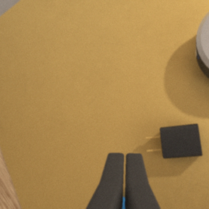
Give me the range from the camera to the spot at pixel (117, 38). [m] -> 0.266 m
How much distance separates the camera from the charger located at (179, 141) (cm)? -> 19.3 cm
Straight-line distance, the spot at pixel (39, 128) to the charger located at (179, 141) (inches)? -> 6.9 in
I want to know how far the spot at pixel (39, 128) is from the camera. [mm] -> 282 mm
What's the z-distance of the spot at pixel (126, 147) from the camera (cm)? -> 23.5 cm
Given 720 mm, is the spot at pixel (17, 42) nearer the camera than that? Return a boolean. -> True
